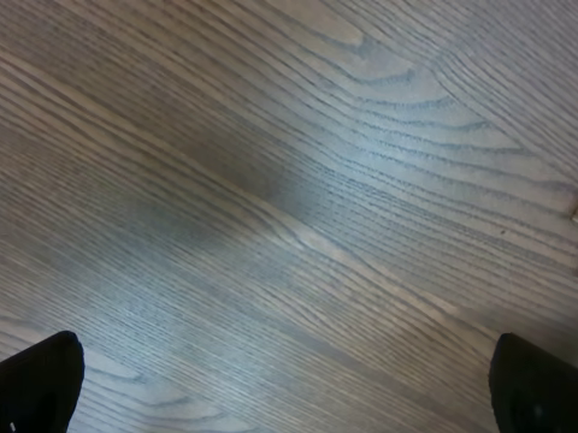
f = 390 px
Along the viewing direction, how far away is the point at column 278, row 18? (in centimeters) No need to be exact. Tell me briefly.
24 centimetres or so.
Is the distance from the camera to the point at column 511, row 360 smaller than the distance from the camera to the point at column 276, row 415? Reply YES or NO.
YES
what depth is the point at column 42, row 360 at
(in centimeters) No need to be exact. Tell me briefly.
8 centimetres or so.
